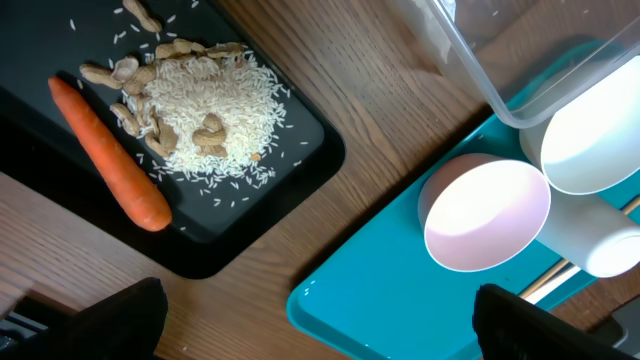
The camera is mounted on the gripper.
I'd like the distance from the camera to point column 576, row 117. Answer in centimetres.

30.4cm

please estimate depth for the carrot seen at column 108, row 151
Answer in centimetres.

24.5cm

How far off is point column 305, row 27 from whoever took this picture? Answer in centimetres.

24.2cm

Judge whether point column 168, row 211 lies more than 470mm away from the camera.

no

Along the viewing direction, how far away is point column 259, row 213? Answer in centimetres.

30.3cm

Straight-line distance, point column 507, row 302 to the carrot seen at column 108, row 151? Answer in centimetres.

27.1cm

